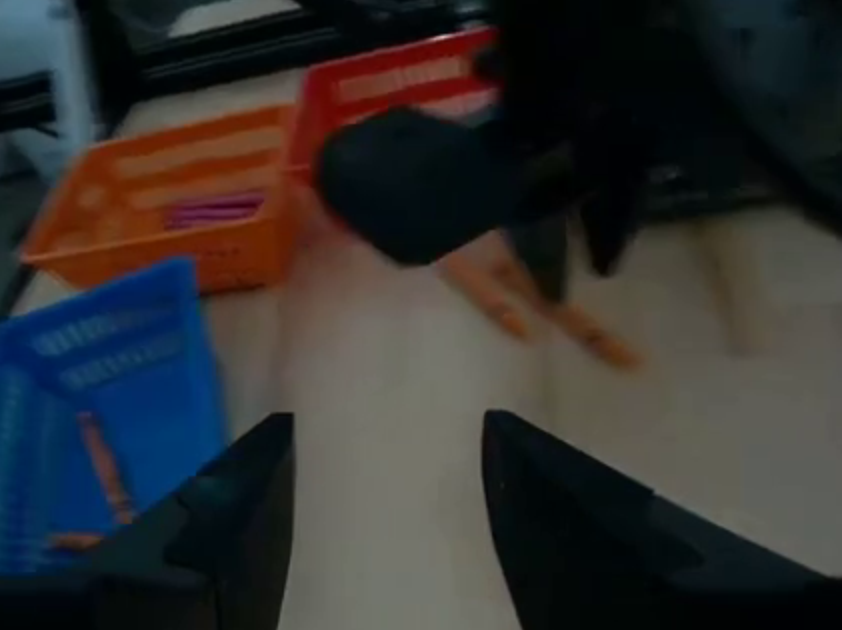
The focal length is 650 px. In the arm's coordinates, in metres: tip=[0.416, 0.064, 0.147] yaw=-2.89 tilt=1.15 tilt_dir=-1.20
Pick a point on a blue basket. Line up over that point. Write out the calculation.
Blue basket: at (105, 355)
Where the gripper would land: below the image
Offset right in the image ≈ -0.171 m
Offset up in the image ≈ 0.171 m
Image right, in the arm's axes = (cos(yaw), sin(yaw)) = (cos(-2.89), sin(-2.89)) = (-0.969, -0.249)
Image up, in the arm's axes = (-sin(yaw), cos(yaw)) = (0.249, -0.969)
Move = offset right × image right + offset up × image up = -0.171 × (-0.969, -0.249) + 0.171 × (0.249, -0.969) = (0.208, -0.123) m
Target = tip + move = (0.416, 0.064) + (0.208, -0.123) = (0.624, -0.059) m
Distance to move = √(0.208² + (-0.123)²) = 0.242 m
Lined up before the move (within 0.02 m)? 0.242 ≥ 0.02, so no
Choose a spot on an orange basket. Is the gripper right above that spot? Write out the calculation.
Orange basket: at (153, 173)
Where the gripper would land: below the image
Offset right in the image ≈ -0.165 m
Offset up in the image ≈ 0.319 m
Image right, in the arm's axes = (cos(yaw), sin(yaw)) = (cos(-2.89), sin(-2.89)) = (-0.969, -0.249)
Image up, in the arm's axes = (-sin(yaw), cos(yaw)) = (0.249, -0.969)
Move = offset right × image right + offset up × image up = -0.165 × (-0.969, -0.249) + 0.319 × (0.249, -0.969) = (0.239, -0.268) m
Target = tip + move = (0.416, 0.064) + (0.239, -0.268) = (0.655, -0.204) m
Distance to move = √(0.239² + (-0.268)²) = 0.359 m
Lined up (within 0.02 m)? 0.359 ≥ 0.02, so no
